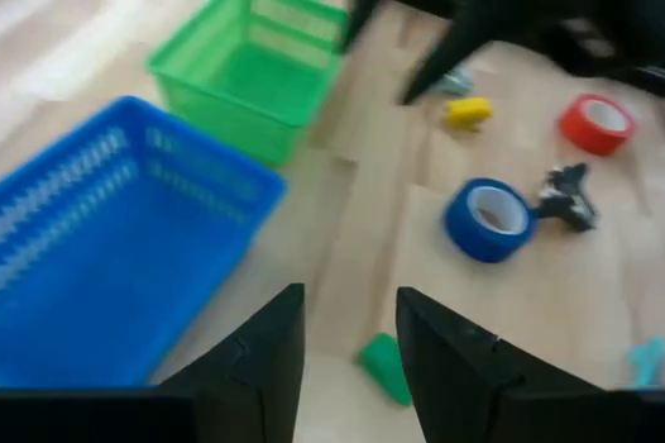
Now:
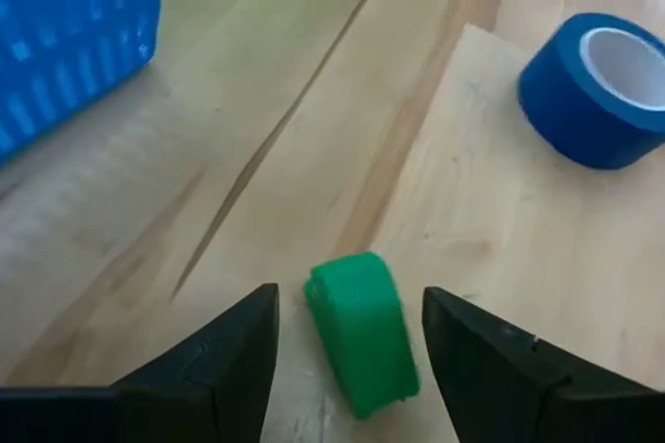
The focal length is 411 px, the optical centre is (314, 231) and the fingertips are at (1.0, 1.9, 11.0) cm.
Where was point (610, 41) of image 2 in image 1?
[485, 194]
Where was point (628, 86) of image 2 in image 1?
[496, 221]
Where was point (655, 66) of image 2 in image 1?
[509, 206]
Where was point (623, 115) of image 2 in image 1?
[493, 241]
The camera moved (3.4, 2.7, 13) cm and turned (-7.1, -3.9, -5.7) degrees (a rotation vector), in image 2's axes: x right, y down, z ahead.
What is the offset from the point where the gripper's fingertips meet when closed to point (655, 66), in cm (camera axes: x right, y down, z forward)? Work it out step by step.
Same point in image 1: (509, 206)
Lens distortion: small
With the camera's turn undone = (509, 206) rotated by (7.1, 3.9, 5.7) degrees = (551, 174)
Disparity in y = 174 - 66 = 108 px
Pixels from centre = 174 - 231 = -57 px
Depth = (focal length × move down - pixels from centre × move ahead) / disparity = (411 × 2.7 - (-57) × 13) / 108 = (1109.7 - (-741)) / 108 = 1850.7 / 108 = 17.1 cm
Right of the camera ≈ 14.4 cm
Down from the camera ≈ -7.0 cm
From the fingertips = (right, down, depth) - fingertips = (14.4, -7.0, 17.1) - (1.0, 1.9, 11.0) = (13.4, -8.9, 6.1) cm
Would the fingertips close on that exact spot? no
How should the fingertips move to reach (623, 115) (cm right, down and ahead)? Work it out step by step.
Same point in image 1: (493, 241)
Lens distortion: small
With the camera's turn undone = (493, 241) rotated by (7.1, 3.9, 5.7) degrees = (528, 209)
Disparity in x = 528 - 623 = -95 px
Pixels from centre = 528 - 314 = 214 px
Depth = (focal length × move right - pixels from centre × move ahead) / disparity = (411 × 3.4 - 214 × 13) / (-95) = (1397.4 - 2782) / (-95) = -1384.6 / (-95) = 14.6 cm
Right of the camera ≈ 11.2 cm
Down from the camera ≈ -4.2 cm
From the fingertips = (right, down, depth) - fingertips = (11.2, -4.2, 14.6) - (1.0, 1.9, 11.0) = (10.2, -6.1, 3.6) cm
Would the fingertips close on that exact spot? no
